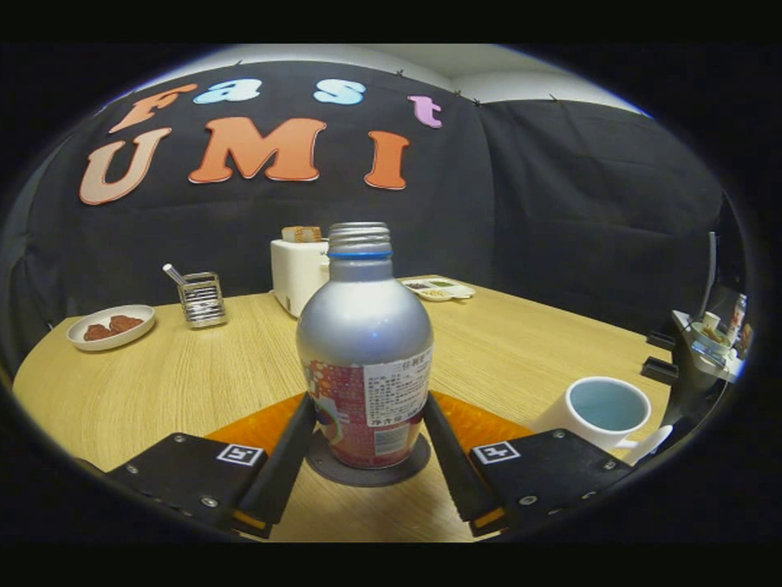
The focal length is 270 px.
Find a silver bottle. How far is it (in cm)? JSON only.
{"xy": [363, 328], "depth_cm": 9.7}
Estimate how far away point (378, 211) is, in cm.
64.5
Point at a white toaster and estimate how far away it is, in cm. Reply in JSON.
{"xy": [298, 258], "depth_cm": 38.6}
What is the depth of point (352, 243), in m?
0.101
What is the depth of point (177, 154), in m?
0.390
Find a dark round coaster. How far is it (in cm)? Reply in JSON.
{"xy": [359, 478], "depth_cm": 12.8}
